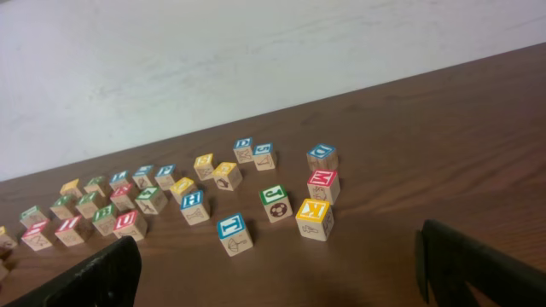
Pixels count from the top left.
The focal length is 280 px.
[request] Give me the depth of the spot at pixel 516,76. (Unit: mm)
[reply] 466 millimeters.
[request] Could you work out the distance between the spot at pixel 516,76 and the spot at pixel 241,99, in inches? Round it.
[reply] 20 inches.
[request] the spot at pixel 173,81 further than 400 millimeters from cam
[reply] Yes.
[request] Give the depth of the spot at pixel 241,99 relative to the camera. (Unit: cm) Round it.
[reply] 61 centimeters.
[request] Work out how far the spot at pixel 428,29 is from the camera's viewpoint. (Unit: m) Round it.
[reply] 0.52 meters.
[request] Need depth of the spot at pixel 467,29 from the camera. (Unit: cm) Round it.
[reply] 52 centimeters.
